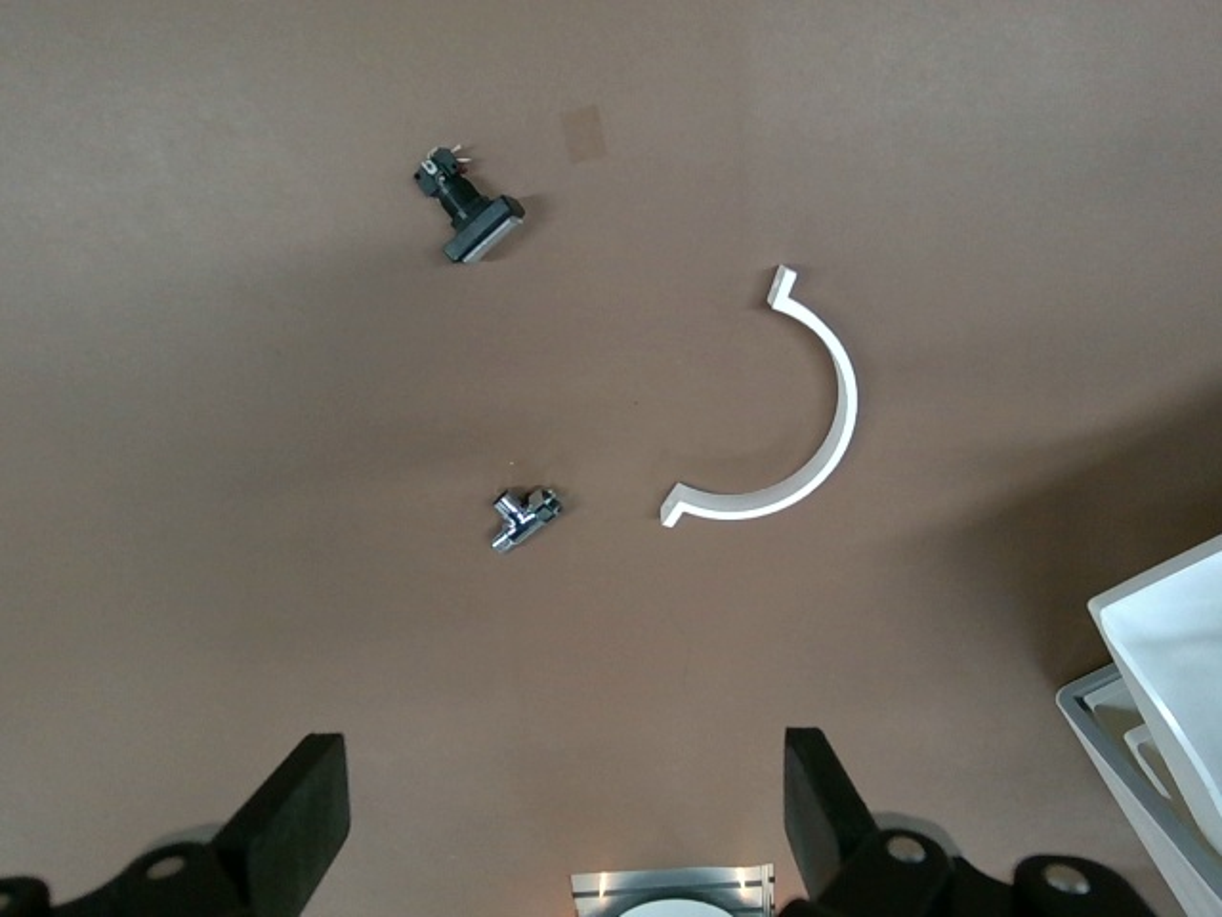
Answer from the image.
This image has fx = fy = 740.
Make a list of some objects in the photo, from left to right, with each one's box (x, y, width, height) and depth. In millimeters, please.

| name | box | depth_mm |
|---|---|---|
| white curved plastic part | [661, 266, 198, 261] | 530 |
| white plastic tray | [1088, 537, 134, 315] | 415 |

